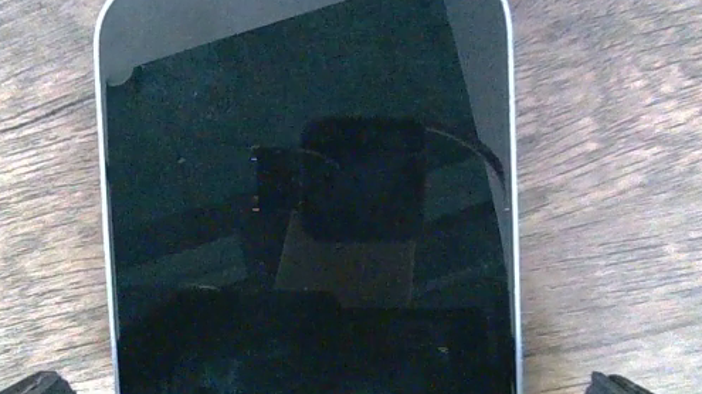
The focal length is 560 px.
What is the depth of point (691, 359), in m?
0.103
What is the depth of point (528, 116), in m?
0.101
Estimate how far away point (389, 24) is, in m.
0.094
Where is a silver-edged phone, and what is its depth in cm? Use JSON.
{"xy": [308, 294], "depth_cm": 9.7}
